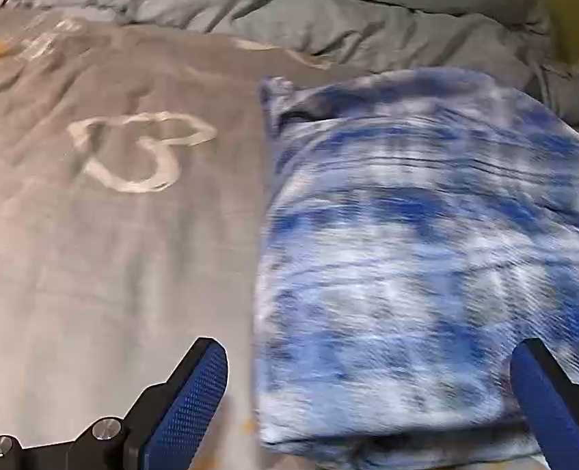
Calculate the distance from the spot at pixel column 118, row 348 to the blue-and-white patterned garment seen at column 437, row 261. 0.121 meters
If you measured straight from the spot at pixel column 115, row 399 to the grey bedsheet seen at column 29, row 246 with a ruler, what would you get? 0.088 meters
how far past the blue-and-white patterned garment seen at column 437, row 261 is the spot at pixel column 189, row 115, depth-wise 0.243 meters
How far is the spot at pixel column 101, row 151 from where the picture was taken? 0.274 meters
